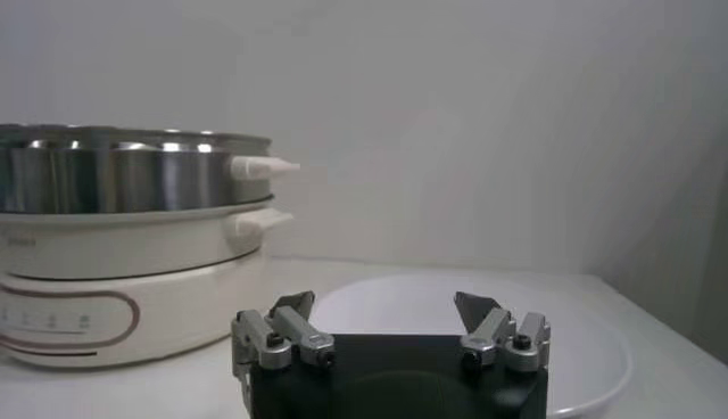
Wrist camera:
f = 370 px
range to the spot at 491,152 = 66.6cm
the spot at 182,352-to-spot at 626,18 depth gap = 22.1cm
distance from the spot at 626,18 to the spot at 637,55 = 6.2cm
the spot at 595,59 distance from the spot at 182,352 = 73.7cm
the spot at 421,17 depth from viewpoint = 64.9cm
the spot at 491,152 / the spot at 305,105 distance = 35.5cm
